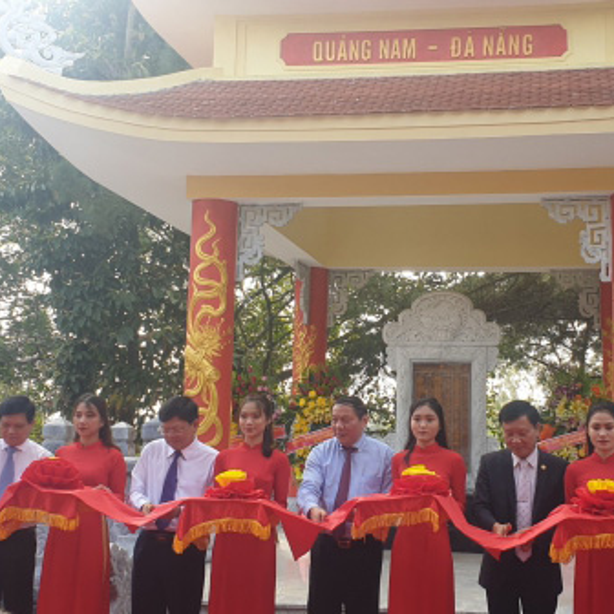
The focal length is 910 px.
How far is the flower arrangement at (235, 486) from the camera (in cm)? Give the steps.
Endpoints: (205, 495), (265, 496)
Actual size ~ 27.4 cm
Size in the image = sqrt((265 - 205)**2 + (496 - 495)**2) = 60 px
Distance from the camera = focal length * actual size / size in the image = 910 * 27.4 / 60 = 415.6 cm
